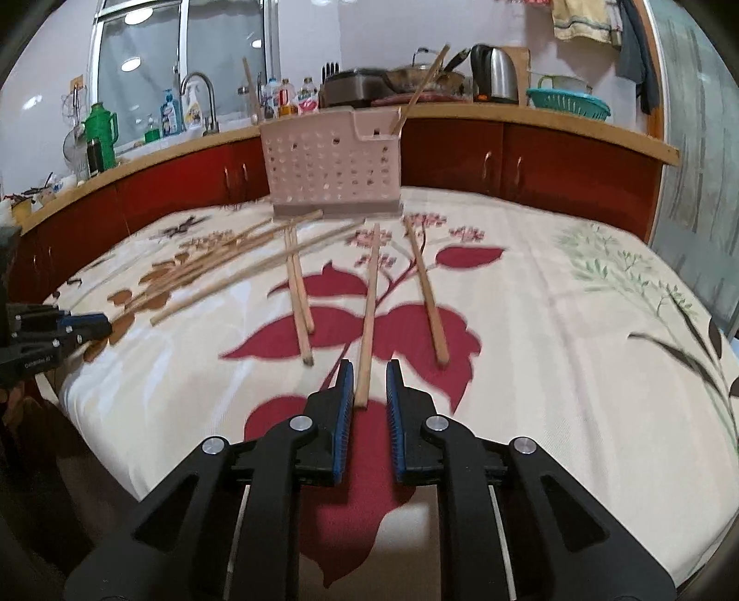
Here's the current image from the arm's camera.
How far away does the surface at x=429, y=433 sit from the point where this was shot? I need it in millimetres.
73 mm
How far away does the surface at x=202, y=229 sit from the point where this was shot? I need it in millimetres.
411 mm
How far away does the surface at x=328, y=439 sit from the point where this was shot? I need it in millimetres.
74 mm
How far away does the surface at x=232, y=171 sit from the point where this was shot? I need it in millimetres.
805 mm
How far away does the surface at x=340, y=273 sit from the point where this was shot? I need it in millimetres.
243 mm
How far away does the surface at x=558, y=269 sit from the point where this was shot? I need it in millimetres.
231 mm
